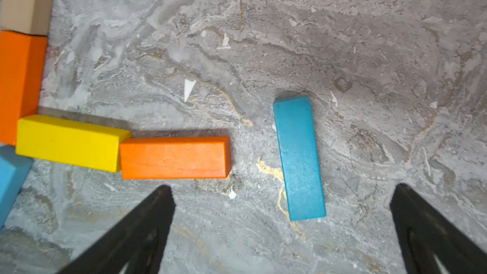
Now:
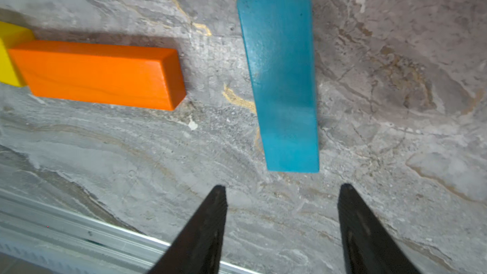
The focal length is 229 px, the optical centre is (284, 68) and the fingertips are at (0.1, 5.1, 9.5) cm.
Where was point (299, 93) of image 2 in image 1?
[310, 158]
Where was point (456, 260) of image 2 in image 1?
out of view
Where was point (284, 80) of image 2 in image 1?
[300, 150]
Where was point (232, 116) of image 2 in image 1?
[262, 183]
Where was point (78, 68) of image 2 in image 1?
[165, 153]
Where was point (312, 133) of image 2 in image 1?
[319, 188]
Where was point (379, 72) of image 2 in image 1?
[352, 139]
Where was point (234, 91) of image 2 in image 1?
[265, 162]
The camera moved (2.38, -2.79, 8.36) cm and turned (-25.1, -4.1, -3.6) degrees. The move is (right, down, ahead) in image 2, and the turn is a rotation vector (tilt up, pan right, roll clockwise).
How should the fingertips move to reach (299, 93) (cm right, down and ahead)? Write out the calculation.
In image 1: (310, 158)
Lens distortion: small, but non-square pixels can throw off triangulation
Depth ≈ 10.5 cm
Right of the camera = (x − centre x) × depth / focal length = (299 − 284) × 10.5 / 229 = 0.7 cm
Down from the camera = (y − centre y) × depth / focal length = (93 − 68) × 10.5 / 229 = 1.1 cm
Offset = (right, down, depth) − fingertips = (0.7, 1.1, 10.5) − (0.1, 5.1, 9.5) = (0.6, -4.0, 1.0) cm
Is that point where the fingertips would close? no
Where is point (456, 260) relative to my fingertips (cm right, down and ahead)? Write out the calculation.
In image 1: out of view, so can't triangulate
Depth ≈ 16.0 cm
Right of the camera ≈ 12.1 cm
Down from the camera ≈ 12.6 cm
Offset = (right, down, depth) − fingertips = (12.1, 12.6, 16.0) − (0.1, 5.1, 9.5) = (12.0, 7.5, 6.5) cm
Is that point where the fingertips would close? no
